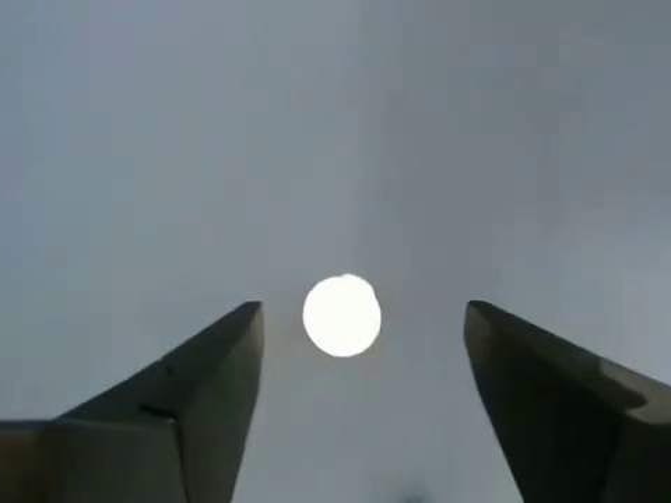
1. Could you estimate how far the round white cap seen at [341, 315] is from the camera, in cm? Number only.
16
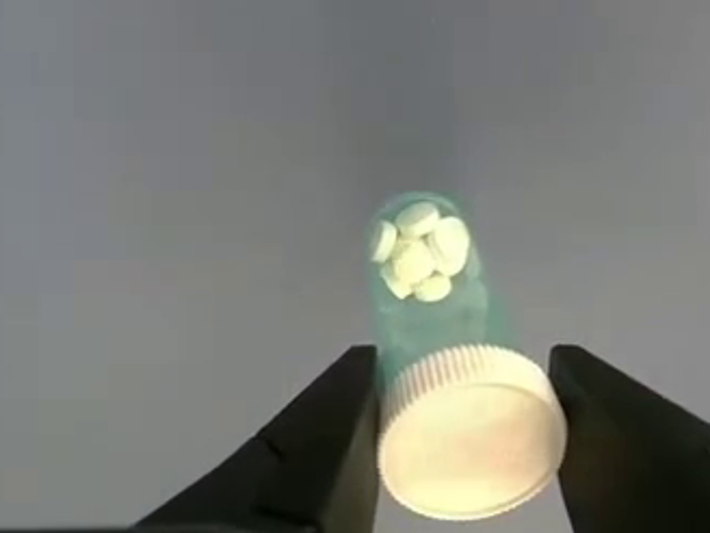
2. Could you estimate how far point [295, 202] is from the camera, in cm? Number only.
16
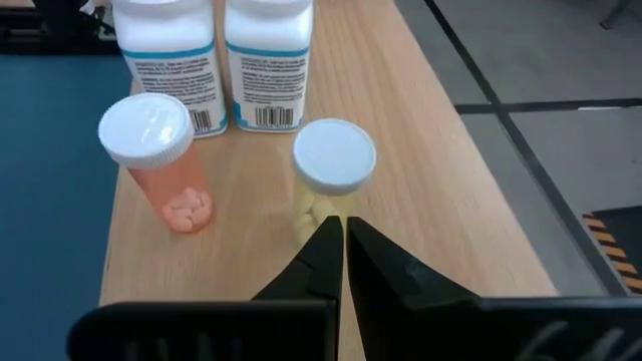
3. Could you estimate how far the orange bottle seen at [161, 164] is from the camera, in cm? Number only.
10
